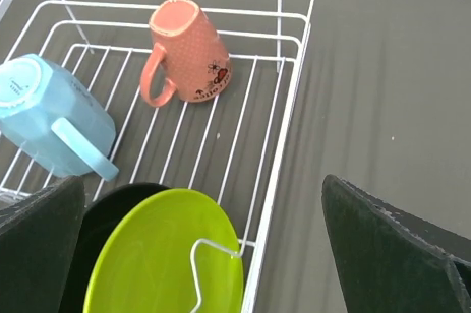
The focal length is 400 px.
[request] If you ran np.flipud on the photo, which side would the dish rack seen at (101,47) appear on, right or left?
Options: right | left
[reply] left
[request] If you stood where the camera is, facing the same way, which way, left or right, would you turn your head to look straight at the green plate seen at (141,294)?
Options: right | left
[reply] left
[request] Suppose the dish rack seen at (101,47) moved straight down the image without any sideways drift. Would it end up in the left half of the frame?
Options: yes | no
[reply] yes
